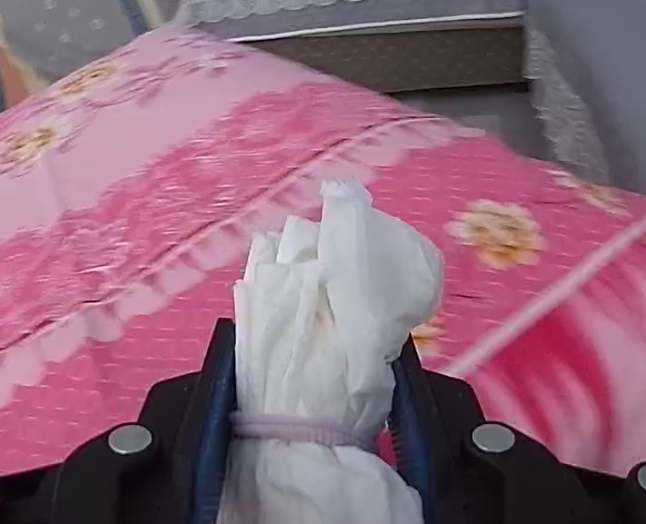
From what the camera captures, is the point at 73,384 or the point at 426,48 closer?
the point at 73,384

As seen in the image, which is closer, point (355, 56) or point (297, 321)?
point (297, 321)

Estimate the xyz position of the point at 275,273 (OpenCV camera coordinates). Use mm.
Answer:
(-9, 2, 104)

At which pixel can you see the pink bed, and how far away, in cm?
(150, 181), 42.0 cm

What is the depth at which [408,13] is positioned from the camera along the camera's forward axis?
1295mm

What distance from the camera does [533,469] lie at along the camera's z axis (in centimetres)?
7.7

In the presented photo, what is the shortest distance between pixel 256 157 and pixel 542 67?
819 millimetres

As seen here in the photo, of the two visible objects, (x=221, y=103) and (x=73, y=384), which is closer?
(x=73, y=384)

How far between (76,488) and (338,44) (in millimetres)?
1459

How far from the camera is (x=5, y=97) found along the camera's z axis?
221.0 centimetres

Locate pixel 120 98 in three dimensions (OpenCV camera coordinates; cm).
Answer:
(-22.2, -17.5, 56.4)

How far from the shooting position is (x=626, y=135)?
0.587 meters

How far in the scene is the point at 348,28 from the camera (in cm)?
134.6

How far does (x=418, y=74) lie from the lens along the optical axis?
4.658 ft

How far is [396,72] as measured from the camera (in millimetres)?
1428

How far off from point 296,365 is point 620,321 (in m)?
0.225

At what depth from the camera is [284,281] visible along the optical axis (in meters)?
0.103

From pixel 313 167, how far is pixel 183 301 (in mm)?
129
